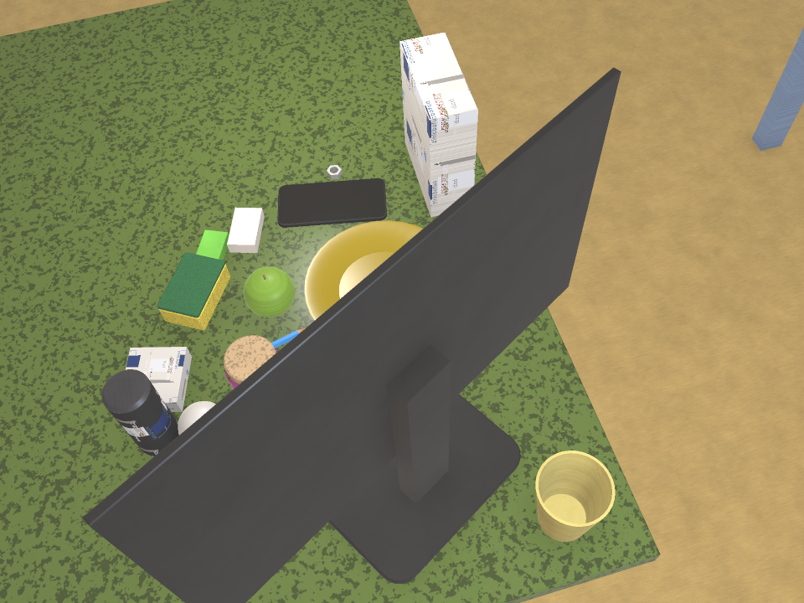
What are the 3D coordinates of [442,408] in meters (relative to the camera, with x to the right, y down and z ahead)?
(0.039, 0.103, 0.764)

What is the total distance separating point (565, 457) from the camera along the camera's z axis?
2.776ft

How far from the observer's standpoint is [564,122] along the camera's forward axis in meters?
0.640

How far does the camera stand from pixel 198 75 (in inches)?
52.11

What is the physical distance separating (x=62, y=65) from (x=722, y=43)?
1.952 metres

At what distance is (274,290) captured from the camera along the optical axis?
3.332 feet

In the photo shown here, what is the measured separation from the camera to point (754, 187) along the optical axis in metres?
2.139

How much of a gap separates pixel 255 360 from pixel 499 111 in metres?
1.633

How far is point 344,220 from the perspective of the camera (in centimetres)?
113.7

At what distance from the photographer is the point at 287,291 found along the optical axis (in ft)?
3.368

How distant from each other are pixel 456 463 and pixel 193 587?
0.371 metres

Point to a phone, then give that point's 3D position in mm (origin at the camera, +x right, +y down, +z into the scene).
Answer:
[332, 203], at (-102, -143, 1153)

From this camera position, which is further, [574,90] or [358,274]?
[574,90]

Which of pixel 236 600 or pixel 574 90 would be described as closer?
pixel 236 600

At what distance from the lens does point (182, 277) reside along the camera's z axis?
1056mm

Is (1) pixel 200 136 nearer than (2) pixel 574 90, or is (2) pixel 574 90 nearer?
(1) pixel 200 136

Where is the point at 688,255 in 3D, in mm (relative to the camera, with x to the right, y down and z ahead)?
(731, -117, 2028)

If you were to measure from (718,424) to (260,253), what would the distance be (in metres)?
1.176
